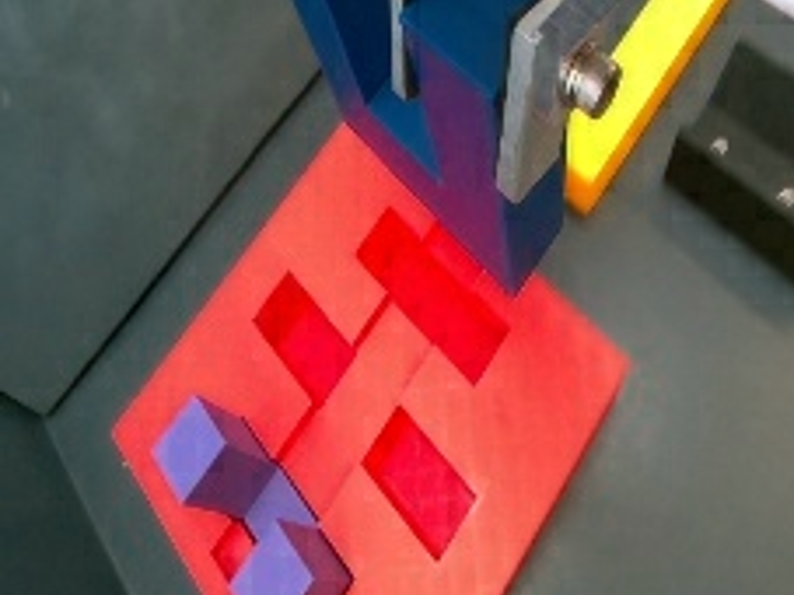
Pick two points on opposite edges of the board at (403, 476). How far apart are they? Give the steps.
Real size ≈ 23.8 cm
Edge pixels: (193, 319), (520, 564)
Size in pixels = √((520 − 193)² + (564 − 319)²) = 409 px
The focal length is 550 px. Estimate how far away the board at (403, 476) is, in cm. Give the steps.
Depth = focal length × real size / size in pixels = 550 × 23.8 / 409 = 32.0 cm
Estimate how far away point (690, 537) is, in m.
0.326
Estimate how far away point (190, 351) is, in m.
0.360
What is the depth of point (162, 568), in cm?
37.0
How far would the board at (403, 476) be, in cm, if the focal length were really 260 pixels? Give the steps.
Depth = focal length × real size / size in pixels = 260 × 23.8 / 409 = 15.1 cm
